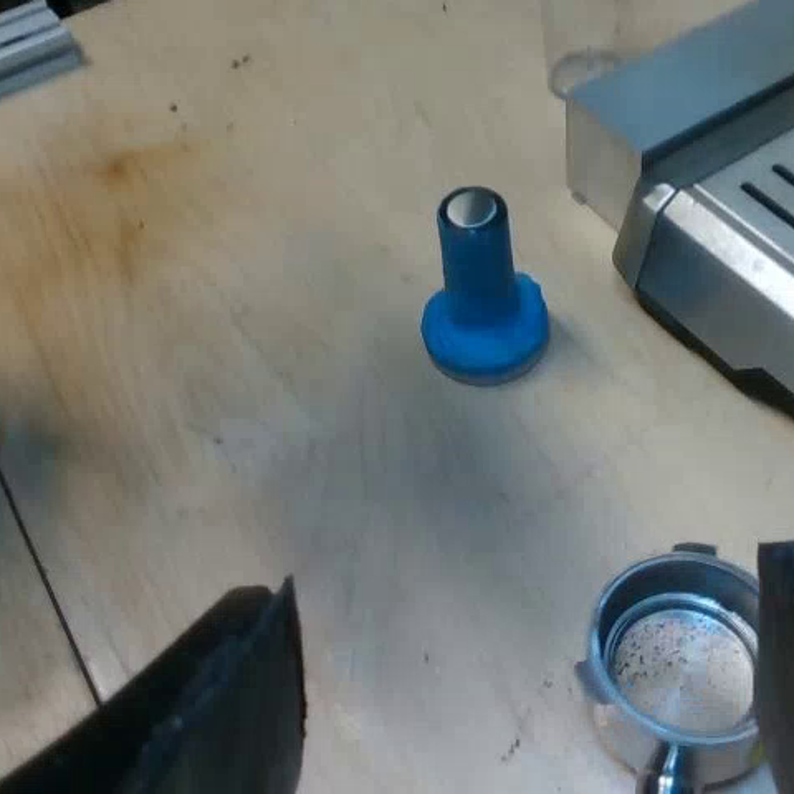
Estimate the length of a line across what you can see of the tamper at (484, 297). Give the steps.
Real size ~ 7.6 cm
Endpoints: (484, 187), (484, 384)
Apparent size = 384 - 187 = 197 px
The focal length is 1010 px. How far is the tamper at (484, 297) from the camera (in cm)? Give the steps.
Depth = focal length * real size / apparent size = 1010 * 7.6 / 197 = 39.0 cm
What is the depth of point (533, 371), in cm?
40.0
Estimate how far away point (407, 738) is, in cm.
31.4
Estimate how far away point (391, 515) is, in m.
0.363
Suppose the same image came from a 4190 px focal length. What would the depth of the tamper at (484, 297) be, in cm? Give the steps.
Depth = focal length * real size / apparent size = 4190 * 7.6 / 197 = 161.6 cm
